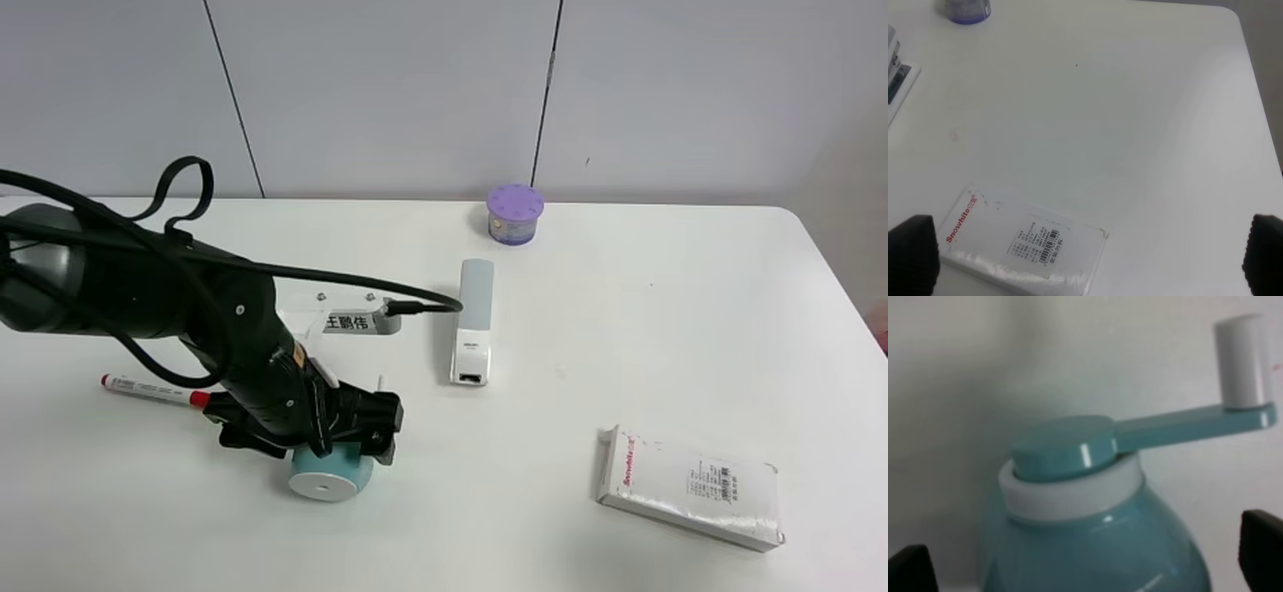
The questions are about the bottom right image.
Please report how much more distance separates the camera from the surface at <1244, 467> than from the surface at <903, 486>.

~35 millimetres

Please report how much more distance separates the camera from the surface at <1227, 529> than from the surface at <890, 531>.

~38 millimetres

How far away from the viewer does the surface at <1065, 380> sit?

~140 millimetres

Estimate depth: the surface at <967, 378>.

~132 millimetres

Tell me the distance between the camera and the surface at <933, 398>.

~130 millimetres

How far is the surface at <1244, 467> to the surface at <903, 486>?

~141 millimetres

